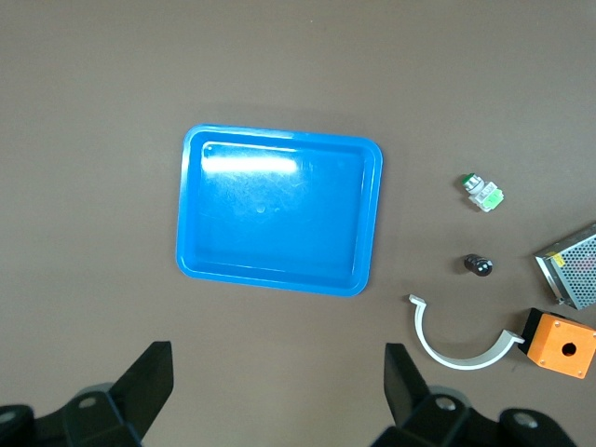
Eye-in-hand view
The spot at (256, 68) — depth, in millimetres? It's roughly 611 millimetres from the lens.
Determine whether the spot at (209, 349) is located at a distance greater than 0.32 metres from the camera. Yes.
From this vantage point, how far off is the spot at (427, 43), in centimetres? Close to 58.4 centimetres.
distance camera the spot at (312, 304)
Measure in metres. That's 0.643 metres.
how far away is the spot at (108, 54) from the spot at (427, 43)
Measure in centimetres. It's about 54.8 centimetres.
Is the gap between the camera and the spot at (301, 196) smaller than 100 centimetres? Yes.
